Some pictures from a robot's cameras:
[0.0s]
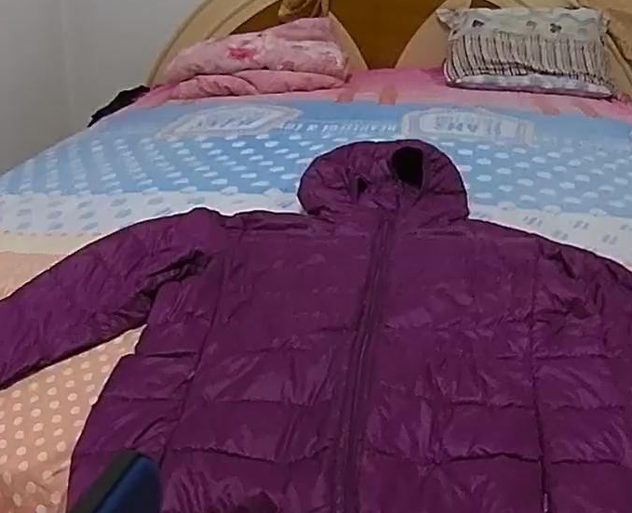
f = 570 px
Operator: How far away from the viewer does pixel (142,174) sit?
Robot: Around 1052mm
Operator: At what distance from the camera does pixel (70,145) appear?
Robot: Around 1369mm
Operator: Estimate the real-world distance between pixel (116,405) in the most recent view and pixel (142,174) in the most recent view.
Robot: Around 690mm
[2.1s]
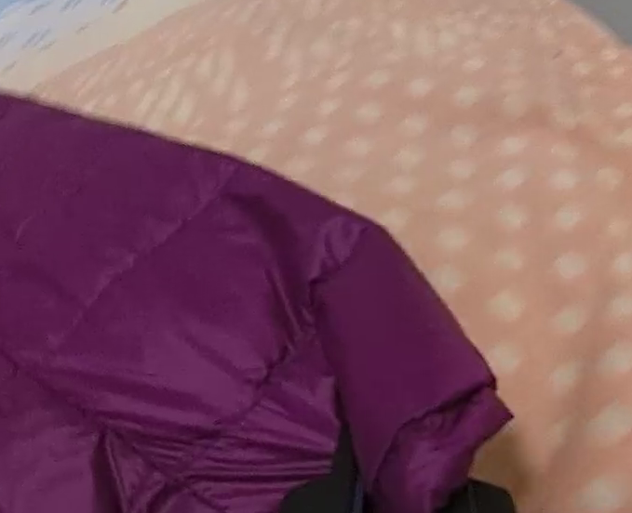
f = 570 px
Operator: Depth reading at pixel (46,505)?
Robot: Around 133mm
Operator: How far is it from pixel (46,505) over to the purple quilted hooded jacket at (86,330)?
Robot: Around 55mm
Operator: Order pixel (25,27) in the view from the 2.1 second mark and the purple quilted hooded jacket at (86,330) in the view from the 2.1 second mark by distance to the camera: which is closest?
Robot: The purple quilted hooded jacket at (86,330) in the view from the 2.1 second mark
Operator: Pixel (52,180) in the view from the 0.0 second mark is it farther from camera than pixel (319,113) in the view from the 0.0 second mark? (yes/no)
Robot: No
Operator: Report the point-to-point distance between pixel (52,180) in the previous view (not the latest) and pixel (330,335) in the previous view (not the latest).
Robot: Around 832mm
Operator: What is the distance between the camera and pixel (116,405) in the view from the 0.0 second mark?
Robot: Around 443mm
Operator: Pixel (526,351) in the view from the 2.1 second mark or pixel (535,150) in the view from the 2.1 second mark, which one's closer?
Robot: Pixel (526,351) in the view from the 2.1 second mark
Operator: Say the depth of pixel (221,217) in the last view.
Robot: Around 179mm
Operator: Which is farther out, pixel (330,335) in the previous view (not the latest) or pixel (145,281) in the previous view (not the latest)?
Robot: Pixel (145,281) in the previous view (not the latest)
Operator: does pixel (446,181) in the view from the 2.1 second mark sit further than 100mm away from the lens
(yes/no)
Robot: Yes
